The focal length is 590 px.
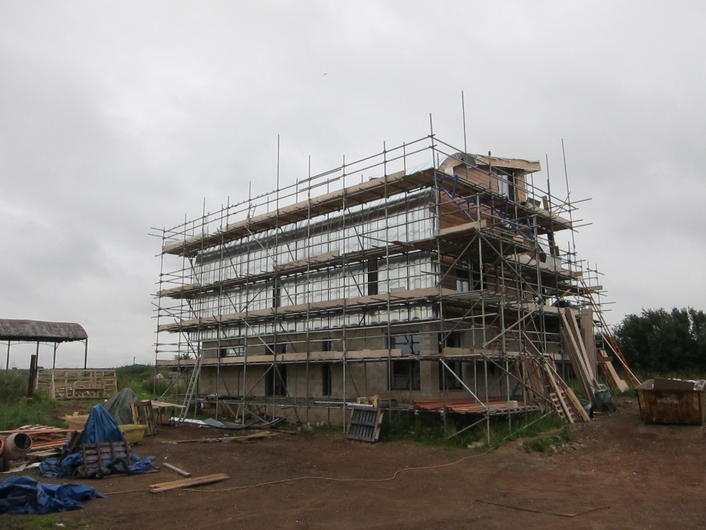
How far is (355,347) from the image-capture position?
1969 cm

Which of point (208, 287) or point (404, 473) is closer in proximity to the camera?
point (404, 473)

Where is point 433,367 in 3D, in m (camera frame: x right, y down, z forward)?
(2.38, 3.05, 17.44)

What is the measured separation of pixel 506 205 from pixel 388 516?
489 inches

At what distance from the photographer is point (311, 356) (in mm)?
19719

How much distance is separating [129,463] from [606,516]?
9.83m

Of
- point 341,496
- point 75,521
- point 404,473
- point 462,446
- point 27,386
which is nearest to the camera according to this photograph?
point 75,521

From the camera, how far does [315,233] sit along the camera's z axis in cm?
2241

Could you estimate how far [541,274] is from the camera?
68.6 ft

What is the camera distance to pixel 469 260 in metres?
18.2

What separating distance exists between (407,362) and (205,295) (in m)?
12.0

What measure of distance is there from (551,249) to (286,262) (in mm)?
10162

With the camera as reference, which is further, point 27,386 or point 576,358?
point 27,386

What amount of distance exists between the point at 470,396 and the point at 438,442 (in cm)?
296

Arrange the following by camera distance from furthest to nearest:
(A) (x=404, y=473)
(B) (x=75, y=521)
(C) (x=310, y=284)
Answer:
1. (C) (x=310, y=284)
2. (A) (x=404, y=473)
3. (B) (x=75, y=521)

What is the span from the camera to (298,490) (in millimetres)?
11109

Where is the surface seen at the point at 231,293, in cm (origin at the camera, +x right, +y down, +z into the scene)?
(-529, 125, 2559)

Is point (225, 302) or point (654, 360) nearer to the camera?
point (225, 302)

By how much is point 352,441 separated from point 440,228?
685 cm

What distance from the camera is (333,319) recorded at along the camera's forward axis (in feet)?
68.1

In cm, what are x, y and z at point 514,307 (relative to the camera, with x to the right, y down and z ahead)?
(502, 131, 1825)

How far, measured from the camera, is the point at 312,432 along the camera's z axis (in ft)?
62.8

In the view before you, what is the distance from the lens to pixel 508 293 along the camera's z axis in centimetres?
1945
